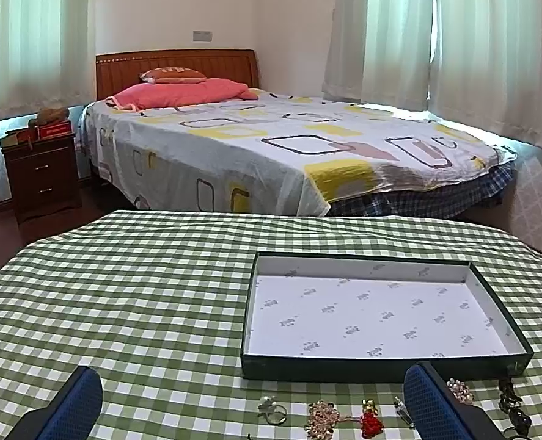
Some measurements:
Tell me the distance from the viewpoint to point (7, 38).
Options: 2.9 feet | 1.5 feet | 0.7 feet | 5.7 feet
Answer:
5.7 feet
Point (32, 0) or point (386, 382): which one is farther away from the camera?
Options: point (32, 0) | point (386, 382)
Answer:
point (32, 0)
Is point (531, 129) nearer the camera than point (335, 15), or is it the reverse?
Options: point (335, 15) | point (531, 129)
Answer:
point (531, 129)
